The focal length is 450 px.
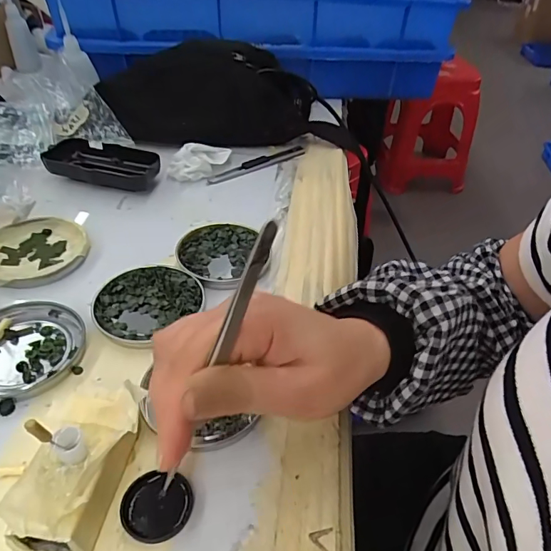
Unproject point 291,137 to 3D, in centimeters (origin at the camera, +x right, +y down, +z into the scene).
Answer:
(2.1, -16.9, 55.9)

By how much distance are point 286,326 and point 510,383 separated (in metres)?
0.115

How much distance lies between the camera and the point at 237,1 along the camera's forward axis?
1.834 ft

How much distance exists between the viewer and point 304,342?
0.679ft

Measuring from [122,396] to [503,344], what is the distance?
265mm

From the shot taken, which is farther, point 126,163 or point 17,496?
point 126,163

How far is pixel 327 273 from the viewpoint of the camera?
381mm

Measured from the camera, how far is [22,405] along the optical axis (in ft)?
0.935

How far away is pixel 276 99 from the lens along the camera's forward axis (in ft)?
1.761

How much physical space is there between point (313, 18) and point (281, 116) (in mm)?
151

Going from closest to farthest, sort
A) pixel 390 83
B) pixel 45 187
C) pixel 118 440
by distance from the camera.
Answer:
pixel 118 440, pixel 45 187, pixel 390 83

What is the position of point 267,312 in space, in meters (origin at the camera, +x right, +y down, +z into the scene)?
(-0.003, 0.017, 0.207)

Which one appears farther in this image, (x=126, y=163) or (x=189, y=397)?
(x=126, y=163)

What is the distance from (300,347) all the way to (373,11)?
56.2cm

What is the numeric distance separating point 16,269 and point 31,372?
0.372ft

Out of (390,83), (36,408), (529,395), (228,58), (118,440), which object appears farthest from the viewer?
(390,83)

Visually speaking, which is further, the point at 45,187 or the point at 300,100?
the point at 300,100

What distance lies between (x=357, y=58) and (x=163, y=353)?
1.844 ft

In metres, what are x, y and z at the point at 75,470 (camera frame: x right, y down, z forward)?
(-0.097, 0.095, 0.221)

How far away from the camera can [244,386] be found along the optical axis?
0.188 meters

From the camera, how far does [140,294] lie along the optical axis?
355 mm

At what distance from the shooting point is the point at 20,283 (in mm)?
356

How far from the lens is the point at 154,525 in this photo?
23.1 centimetres
